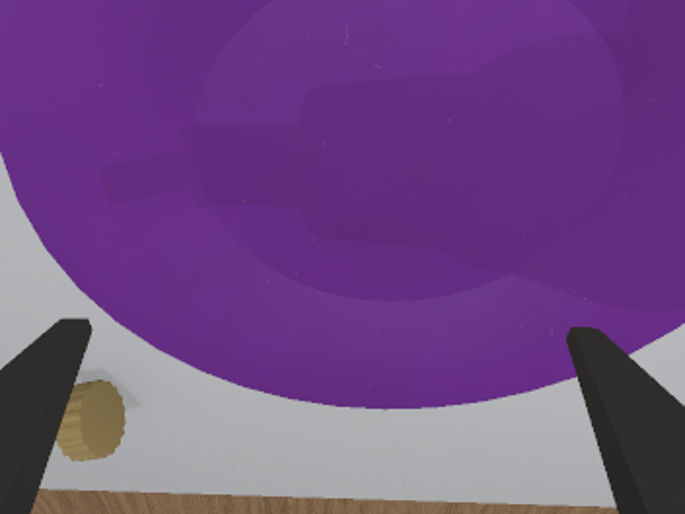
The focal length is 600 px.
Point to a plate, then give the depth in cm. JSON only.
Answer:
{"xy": [413, 98], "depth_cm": 14.2}

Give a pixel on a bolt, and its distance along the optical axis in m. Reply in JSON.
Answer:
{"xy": [92, 421], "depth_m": 0.225}

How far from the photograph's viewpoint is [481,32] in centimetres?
13.0

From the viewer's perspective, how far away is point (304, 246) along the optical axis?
0.18 metres

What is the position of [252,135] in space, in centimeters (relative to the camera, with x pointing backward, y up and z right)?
(-15.0, 3.1, -2.3)

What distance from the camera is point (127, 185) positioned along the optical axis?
0.502ft

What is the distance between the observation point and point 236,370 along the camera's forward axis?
20.2cm

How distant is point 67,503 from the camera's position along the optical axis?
7.634 ft

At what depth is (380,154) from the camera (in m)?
0.15

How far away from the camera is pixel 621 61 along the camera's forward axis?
135mm

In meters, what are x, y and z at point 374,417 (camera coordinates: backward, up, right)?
(-0.259, -0.068, 0.013)

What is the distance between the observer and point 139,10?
11.8 cm
